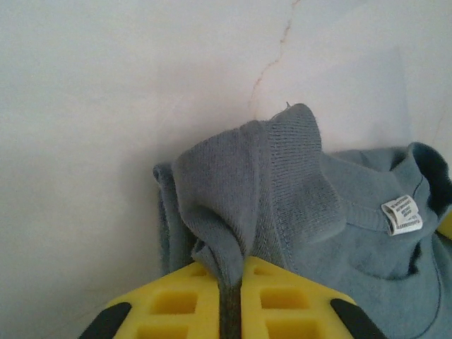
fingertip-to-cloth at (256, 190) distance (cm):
3.1
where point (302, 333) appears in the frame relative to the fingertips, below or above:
below
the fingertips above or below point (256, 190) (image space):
below
